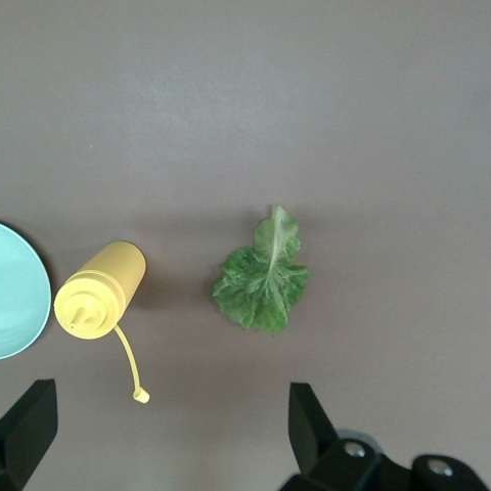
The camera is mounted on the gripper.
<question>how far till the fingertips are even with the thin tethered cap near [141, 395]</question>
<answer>16.4 cm</answer>
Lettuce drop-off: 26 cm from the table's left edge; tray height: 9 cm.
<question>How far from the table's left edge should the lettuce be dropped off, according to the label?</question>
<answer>The lettuce should go 26 cm from the table's left edge.</answer>
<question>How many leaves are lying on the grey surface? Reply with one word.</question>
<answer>One</answer>
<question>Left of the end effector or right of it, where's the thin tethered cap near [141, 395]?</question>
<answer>left</answer>
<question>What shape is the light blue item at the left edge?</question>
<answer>It looks round, with part of it cut off by the edge of the photo.</answer>
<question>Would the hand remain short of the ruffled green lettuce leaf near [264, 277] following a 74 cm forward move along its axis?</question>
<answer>no</answer>
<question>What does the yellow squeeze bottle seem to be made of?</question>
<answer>Plastic</answer>
